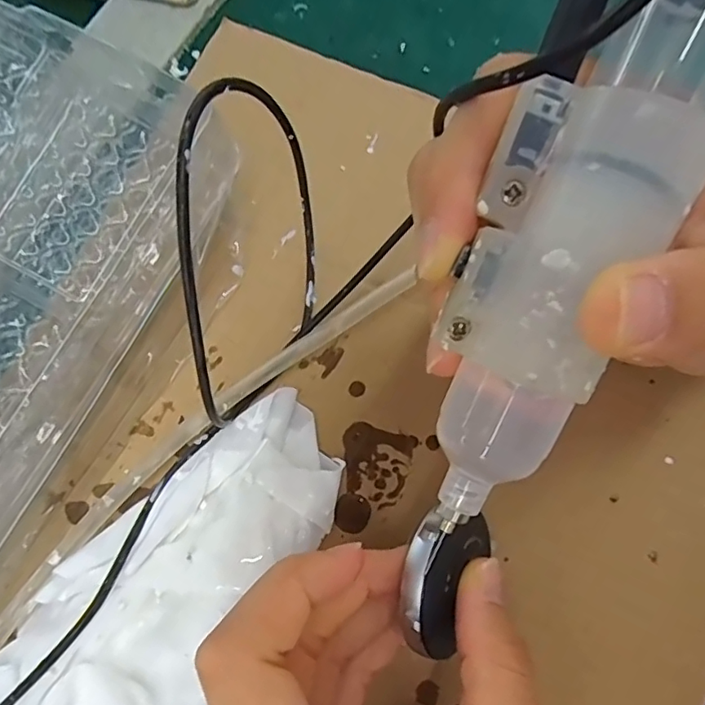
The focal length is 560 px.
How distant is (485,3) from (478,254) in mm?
204

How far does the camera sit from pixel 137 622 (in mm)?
161

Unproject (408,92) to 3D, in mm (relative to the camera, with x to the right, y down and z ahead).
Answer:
(21, -103, 248)

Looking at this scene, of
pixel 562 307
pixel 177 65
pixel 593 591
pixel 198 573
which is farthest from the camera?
pixel 177 65

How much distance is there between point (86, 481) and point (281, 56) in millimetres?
191

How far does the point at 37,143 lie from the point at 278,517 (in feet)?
0.492

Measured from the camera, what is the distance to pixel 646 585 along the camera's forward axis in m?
0.185

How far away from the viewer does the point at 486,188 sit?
4.73 inches

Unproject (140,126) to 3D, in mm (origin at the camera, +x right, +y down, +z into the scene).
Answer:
(-71, -73, 194)

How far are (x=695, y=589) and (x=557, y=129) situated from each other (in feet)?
0.523

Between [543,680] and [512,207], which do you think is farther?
[543,680]

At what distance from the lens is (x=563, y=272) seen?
0.363 feet

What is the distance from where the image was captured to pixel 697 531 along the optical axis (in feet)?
0.630

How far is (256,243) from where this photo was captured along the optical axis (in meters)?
0.223

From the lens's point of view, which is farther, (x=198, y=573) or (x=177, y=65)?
(x=177, y=65)

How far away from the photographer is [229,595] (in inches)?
6.16

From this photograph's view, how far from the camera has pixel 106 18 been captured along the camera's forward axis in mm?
257

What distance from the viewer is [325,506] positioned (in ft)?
0.573

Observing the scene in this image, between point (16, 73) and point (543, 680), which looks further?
point (16, 73)

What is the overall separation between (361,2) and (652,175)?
0.206 meters

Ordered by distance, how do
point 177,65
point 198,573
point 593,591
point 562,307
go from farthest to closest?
1. point 177,65
2. point 593,591
3. point 198,573
4. point 562,307

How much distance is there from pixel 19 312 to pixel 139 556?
8.6cm

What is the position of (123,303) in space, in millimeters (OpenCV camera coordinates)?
(-75, -14, 182)
